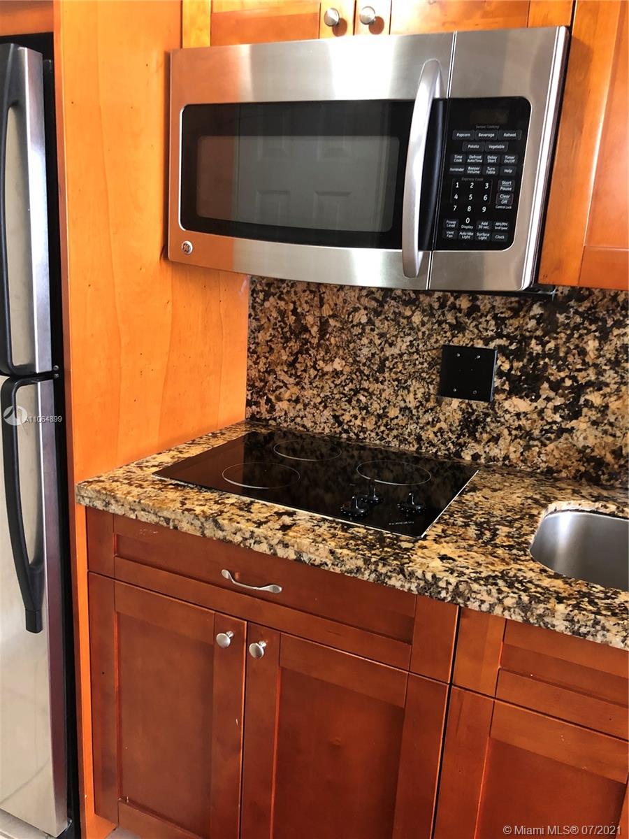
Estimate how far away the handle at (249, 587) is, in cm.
123.0
